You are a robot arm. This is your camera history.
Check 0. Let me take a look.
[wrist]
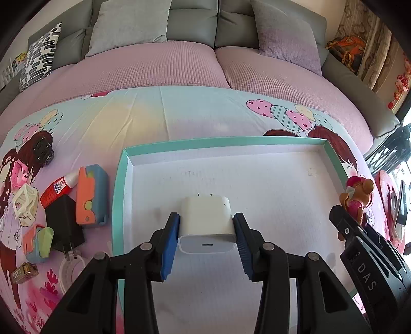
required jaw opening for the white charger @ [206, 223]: 0.036 metres
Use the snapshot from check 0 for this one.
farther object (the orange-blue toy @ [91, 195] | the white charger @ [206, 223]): the orange-blue toy
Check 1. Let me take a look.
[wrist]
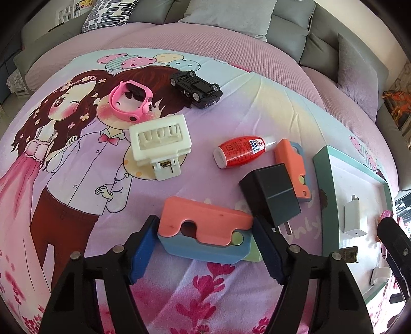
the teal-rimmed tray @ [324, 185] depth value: 0.148 metres
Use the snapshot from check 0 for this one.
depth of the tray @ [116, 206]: 0.120 metres
